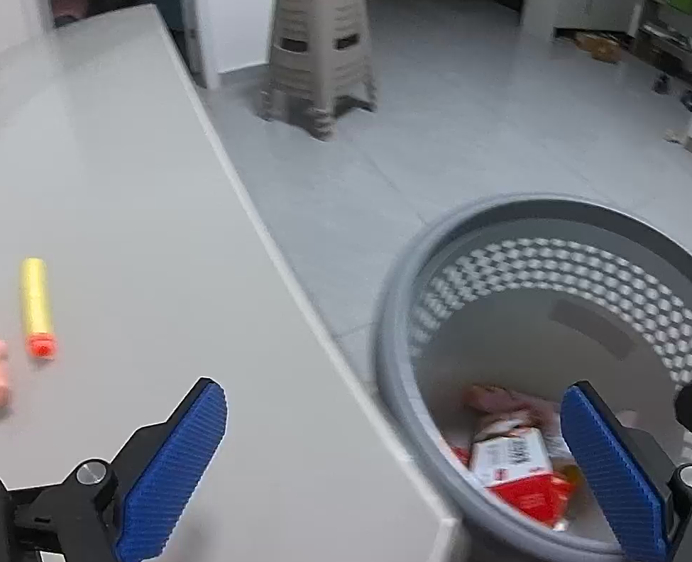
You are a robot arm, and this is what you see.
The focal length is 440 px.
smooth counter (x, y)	column 75, row 186
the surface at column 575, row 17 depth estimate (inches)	103.8
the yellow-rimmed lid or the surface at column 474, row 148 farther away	Not visible
